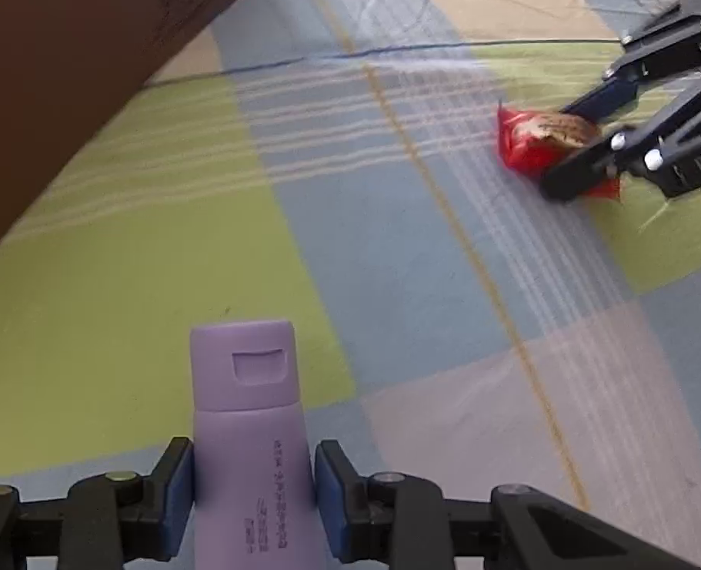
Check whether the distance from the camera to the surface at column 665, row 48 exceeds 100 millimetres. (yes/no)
Yes
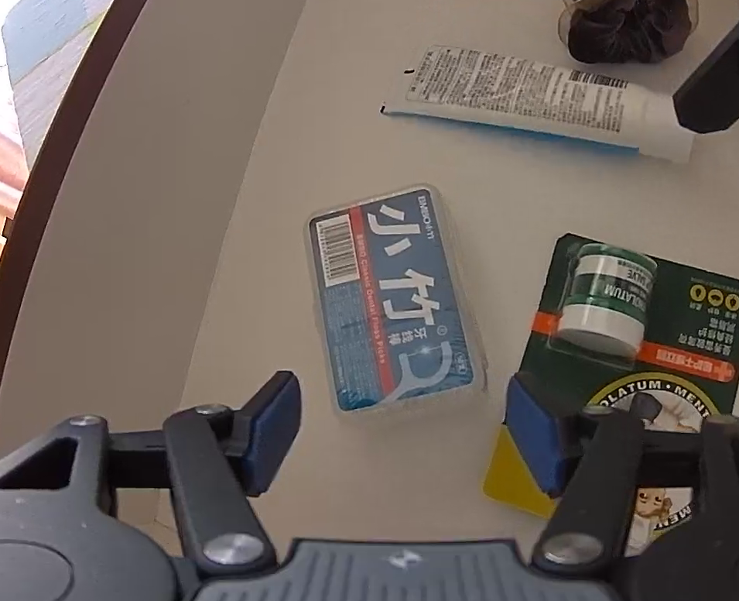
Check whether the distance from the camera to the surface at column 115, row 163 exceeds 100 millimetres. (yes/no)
Yes
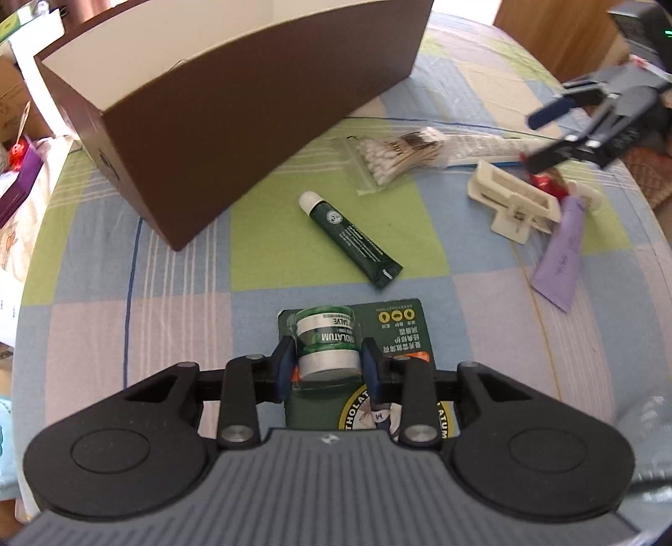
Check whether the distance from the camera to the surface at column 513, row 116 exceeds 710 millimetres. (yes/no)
No
